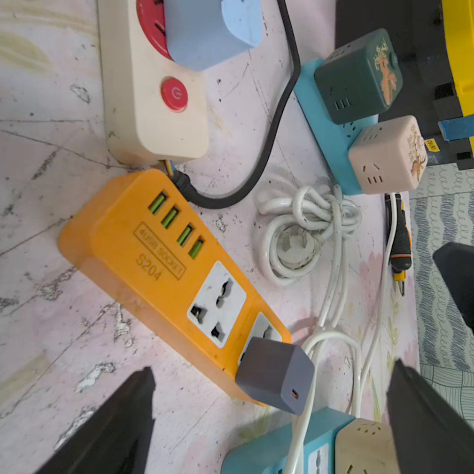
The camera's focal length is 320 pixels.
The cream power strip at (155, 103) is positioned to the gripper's left.
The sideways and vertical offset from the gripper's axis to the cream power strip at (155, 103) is 2.3 inches left and 2.4 inches up.
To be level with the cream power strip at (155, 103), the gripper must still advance 4.0 inches.
